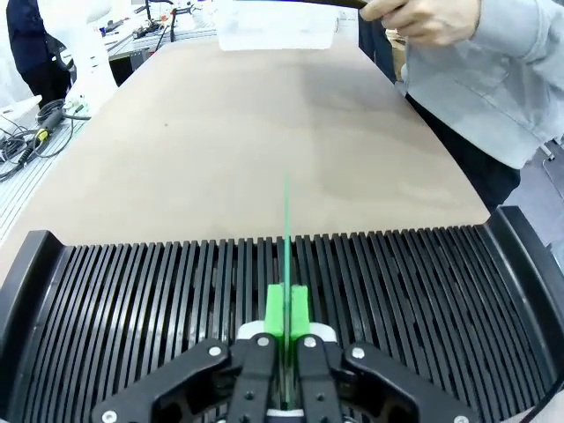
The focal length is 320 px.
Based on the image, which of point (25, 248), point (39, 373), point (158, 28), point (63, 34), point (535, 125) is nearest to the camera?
point (39, 373)

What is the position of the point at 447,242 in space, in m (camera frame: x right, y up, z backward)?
(0.146, -0.019, -0.252)

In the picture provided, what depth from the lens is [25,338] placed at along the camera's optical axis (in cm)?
18.3

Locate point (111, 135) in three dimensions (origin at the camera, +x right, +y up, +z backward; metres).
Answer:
(-0.278, 0.141, -0.451)

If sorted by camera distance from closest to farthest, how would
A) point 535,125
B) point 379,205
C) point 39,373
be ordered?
point 39,373
point 379,205
point 535,125

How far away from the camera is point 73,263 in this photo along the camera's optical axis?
243 millimetres

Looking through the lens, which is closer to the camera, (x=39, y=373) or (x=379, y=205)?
(x=39, y=373)

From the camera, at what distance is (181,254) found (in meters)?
0.25

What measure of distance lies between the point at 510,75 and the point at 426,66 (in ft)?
0.48

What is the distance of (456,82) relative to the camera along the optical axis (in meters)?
0.39

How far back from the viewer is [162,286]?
0.753 feet

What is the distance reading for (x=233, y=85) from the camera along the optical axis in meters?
0.56

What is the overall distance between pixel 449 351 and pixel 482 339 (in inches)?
1.22

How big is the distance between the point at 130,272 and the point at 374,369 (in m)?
0.21

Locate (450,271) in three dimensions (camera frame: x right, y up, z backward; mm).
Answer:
(140, -42, -234)

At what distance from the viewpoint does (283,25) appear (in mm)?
669

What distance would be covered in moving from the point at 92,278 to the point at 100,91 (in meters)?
0.83

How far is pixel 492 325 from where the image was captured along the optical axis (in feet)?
0.63

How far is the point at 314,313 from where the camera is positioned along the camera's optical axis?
0.21m

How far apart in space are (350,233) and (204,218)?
0.466ft

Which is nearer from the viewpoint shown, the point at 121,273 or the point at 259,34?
the point at 121,273

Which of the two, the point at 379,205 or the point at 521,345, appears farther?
the point at 379,205

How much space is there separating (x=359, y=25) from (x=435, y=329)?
2.83 meters
